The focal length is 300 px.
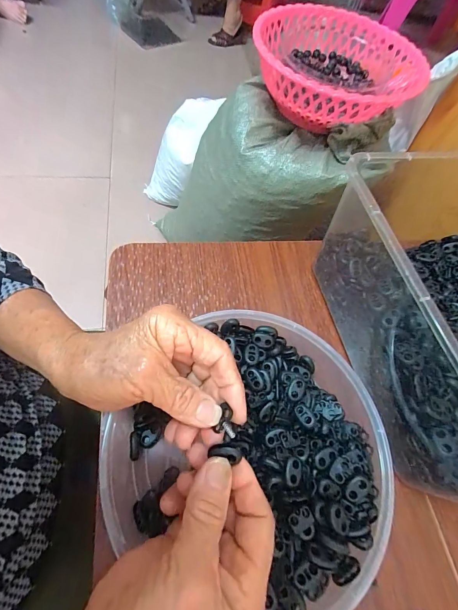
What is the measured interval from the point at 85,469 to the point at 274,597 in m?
0.319

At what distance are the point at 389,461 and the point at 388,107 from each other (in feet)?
1.657

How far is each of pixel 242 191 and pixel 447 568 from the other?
0.557 metres

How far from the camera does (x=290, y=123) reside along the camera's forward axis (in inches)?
22.06

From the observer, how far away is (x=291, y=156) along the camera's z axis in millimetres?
525

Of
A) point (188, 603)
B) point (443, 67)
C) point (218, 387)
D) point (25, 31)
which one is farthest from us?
point (25, 31)

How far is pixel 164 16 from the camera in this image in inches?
62.29

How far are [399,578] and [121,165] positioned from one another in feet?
7.092

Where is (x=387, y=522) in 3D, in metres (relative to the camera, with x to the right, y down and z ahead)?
(0.119, 0.162, 0.245)

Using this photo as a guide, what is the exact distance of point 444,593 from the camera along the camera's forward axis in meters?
0.270

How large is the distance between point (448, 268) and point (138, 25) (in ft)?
6.528

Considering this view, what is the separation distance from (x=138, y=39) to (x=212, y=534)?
2.158 meters

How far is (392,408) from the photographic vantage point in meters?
0.280

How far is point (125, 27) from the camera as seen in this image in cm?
154.4

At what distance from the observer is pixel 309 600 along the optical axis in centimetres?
22.3

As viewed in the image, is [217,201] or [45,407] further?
[217,201]

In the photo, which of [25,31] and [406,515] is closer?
[406,515]

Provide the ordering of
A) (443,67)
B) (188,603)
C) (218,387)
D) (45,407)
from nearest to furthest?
(188,603)
(218,387)
(45,407)
(443,67)

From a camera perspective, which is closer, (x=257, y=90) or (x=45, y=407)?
(x=45, y=407)

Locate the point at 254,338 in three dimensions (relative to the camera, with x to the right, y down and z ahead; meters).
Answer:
(0.024, 0.031, 0.301)

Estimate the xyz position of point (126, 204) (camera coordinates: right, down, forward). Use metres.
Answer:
(-0.710, -0.703, 2.028)

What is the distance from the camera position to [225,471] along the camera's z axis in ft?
0.617

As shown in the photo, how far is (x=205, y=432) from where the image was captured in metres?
0.200
